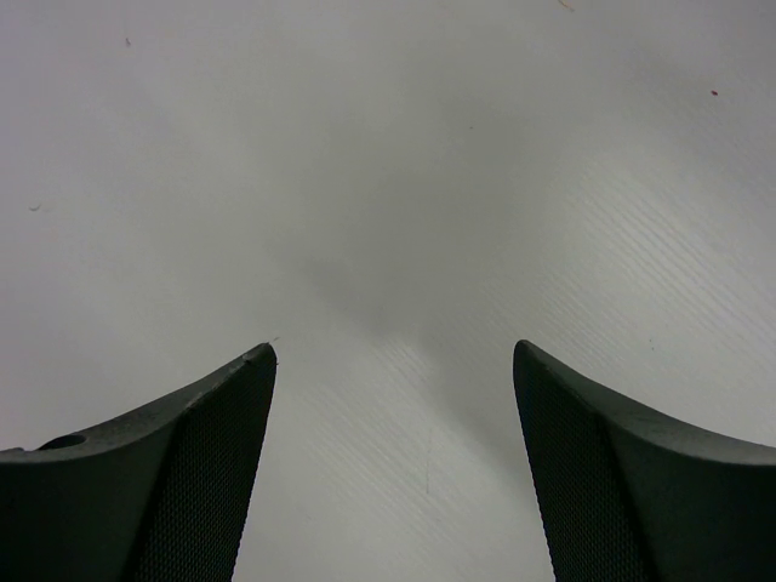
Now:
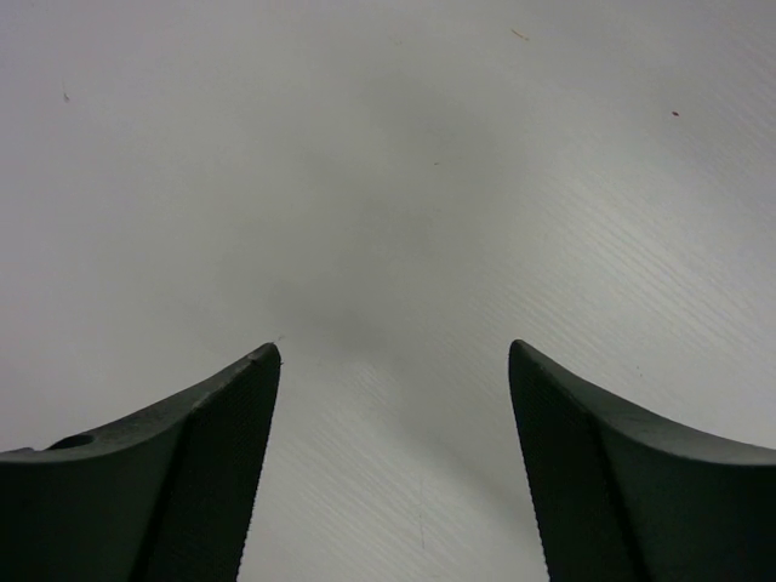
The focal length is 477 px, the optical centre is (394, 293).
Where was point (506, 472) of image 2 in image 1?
[512, 429]
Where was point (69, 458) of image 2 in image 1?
on the gripper
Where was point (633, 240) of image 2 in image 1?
[658, 217]
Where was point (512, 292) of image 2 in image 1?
[534, 258]
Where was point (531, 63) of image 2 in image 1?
[574, 35]
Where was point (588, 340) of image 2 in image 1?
[604, 310]
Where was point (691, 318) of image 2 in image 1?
[709, 297]
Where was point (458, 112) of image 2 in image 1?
[498, 79]
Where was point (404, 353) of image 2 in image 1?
[425, 308]
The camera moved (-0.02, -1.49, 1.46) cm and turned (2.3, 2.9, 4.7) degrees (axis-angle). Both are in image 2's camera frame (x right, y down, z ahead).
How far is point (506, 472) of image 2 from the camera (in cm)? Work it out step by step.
Match in image 1: (512, 429)
Lens distortion: small
Corrected for the turn = (512, 429) rotated by (-2.3, -2.9, -4.7) degrees = (499, 439)
Shift in y = 439 − 472 = -33 px
Pixels from centre = 439 − 293 = 146 px
Depth = (focal length × move down − pixels from centre × move ahead) ÷ shift = (477 × (-1.49) − 146 × 1.46) ÷ (-33) = (-710.73 − 213.16) ÷ (-33) = -923.89 ÷ (-33) = 28.0 cm
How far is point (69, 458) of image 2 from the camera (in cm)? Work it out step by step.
Match in image 1: it moves with the camera, so can't triangulate
Estimated depth ≈ 6.1 cm
